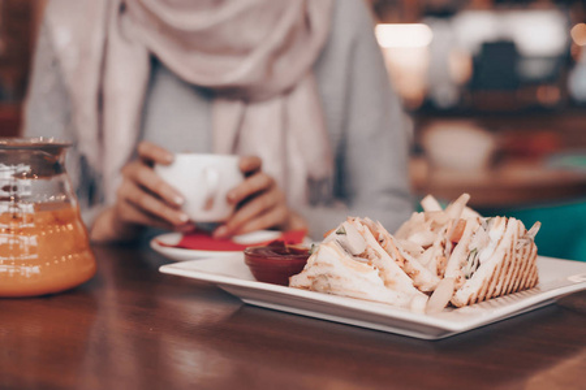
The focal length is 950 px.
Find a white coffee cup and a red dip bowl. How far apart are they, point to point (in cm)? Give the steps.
White coffee cup: pixel (203, 183), depth ≈ 106.6 cm
Red dip bowl: pixel (276, 261), depth ≈ 85.1 cm
Gap in the image plane ≈ 11.2 cm
Depth gap = 106.6 − 85.1 = 21.5 cm
Total distance = √(gap in the image plane² + depth gap²) = √(11.2² + 21.5²) = 24.2 cm
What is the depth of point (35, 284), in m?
0.868
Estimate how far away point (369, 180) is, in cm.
155.8
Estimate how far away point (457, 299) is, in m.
0.800
